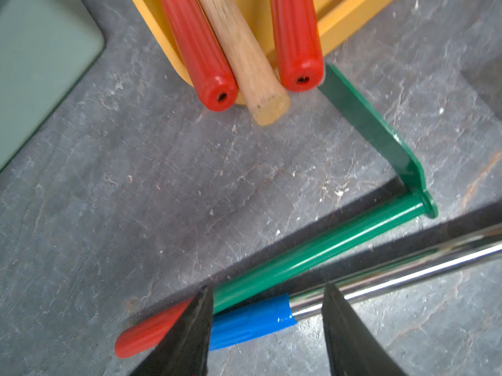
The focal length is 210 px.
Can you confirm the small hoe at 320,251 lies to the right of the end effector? Yes
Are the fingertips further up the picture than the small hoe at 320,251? No.
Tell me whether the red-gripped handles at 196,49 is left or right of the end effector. Should be left.
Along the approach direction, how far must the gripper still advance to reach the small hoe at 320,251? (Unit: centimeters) Looks like 7.7 cm.
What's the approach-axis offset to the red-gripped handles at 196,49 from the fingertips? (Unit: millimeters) 89 mm forward.
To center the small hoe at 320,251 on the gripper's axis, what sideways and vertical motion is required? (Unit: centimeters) Move the gripper 4.9 cm right and 4.5 cm down.
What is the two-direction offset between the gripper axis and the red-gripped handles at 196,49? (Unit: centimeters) It's 4.3 cm left and 9.9 cm up.
